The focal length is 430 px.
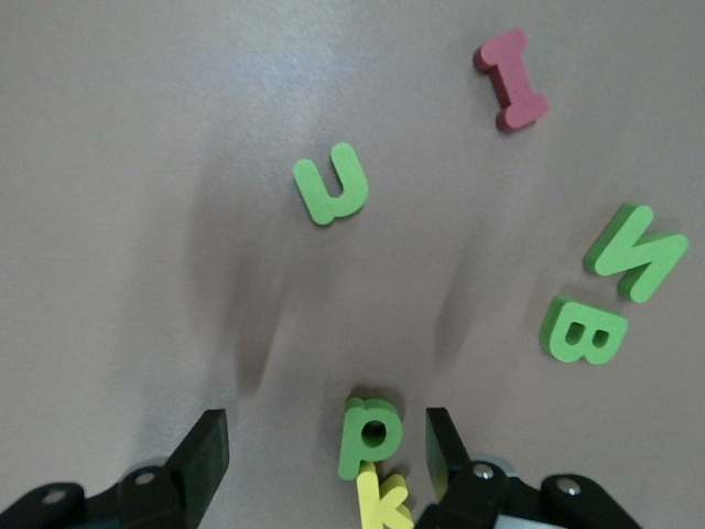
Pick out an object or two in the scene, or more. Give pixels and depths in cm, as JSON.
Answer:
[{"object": "yellow letter", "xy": [381, 503], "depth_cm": 17.7}, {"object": "red letter", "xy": [511, 81], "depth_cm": 14.9}]

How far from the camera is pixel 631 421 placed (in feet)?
0.63

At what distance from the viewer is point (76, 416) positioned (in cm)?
16.4

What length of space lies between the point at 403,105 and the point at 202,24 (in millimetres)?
74

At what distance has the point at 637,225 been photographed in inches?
6.46

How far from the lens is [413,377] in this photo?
0.18 meters

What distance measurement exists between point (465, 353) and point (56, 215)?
163mm

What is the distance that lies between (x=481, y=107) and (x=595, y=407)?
0.455ft

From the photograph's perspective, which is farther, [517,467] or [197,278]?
[517,467]

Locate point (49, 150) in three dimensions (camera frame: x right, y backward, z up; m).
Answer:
(-0.105, -0.145, 0.040)

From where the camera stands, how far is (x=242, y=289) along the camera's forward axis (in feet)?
0.53

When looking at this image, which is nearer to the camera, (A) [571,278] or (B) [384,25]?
(B) [384,25]

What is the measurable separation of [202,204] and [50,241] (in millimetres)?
55

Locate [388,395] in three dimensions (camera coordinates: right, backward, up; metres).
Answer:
(0.014, -0.176, -0.053)

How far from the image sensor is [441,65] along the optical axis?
153 millimetres

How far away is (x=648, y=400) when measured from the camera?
0.19m

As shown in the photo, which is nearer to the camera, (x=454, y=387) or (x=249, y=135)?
(x=249, y=135)

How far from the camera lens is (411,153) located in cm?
15.8
